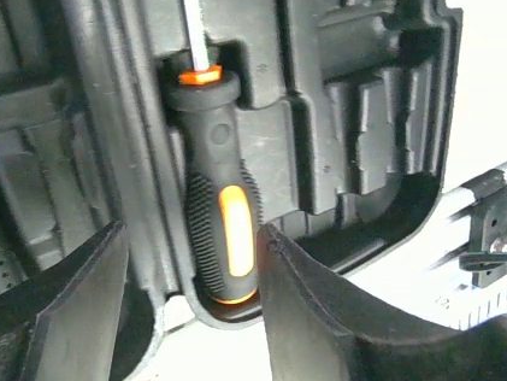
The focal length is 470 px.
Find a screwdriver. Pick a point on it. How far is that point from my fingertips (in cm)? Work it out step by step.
Where the fingertips would meet: at (189, 233), depth ~ 14.9 cm
Screwdriver: at (220, 192), depth ~ 16.7 cm
Forward = object depth - fingertip depth = 16.7 - 14.9 = 1.8 cm
Right of the fingertips ~ 1.1 cm
Down from the fingertips ~ -1.2 cm
Distance = sqrt(forward**2 + right**2 + down**2) = sqrt(1.8**2 + 1.1**2 + (-1.2)**2) = 2.4 cm
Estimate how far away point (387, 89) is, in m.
0.20
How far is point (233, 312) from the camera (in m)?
0.19
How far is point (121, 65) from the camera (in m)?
0.14
